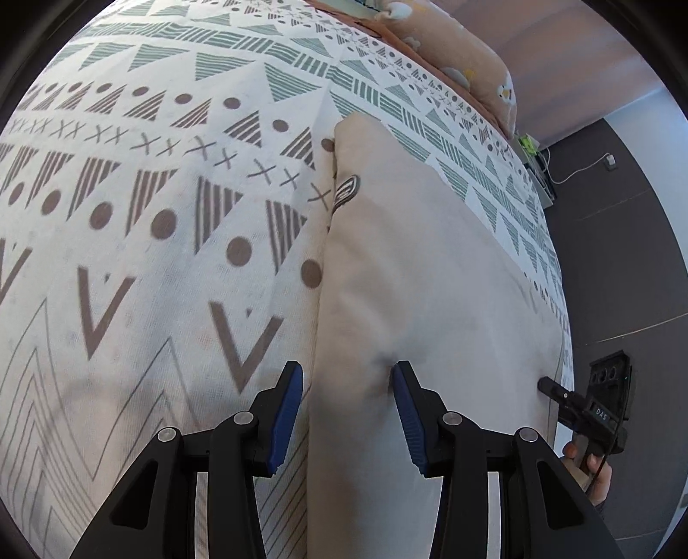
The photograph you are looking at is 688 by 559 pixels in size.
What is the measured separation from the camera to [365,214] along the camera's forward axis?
0.484 ft

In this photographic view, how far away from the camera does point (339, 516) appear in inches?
3.43

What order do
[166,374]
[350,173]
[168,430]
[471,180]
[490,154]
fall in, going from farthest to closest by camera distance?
[490,154]
[471,180]
[350,173]
[166,374]
[168,430]

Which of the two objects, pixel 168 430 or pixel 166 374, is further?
pixel 166 374

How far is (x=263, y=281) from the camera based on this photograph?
5.23 inches

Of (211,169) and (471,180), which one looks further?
(471,180)

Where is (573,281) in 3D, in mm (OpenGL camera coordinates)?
(1311, 23, -1091)

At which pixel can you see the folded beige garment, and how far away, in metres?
(422, 279), 0.150 metres

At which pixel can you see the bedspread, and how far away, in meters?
(127, 215), 0.096 meters

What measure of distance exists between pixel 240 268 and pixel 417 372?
0.109 meters

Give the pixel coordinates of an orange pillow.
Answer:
[451,55]

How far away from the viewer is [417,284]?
0.147m

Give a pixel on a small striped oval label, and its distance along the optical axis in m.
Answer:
(346, 191), 0.155 m

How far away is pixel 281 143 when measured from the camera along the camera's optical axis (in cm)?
16.8

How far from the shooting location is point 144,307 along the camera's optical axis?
9.3 cm

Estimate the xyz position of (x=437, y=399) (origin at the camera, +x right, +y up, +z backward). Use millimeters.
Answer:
(34, -42, -84)

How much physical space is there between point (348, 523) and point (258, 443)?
7.6 centimetres

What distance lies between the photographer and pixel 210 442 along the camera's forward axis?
5.7 cm

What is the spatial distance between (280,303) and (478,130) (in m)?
0.611

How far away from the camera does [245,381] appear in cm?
10.9

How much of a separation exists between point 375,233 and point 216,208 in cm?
8.9
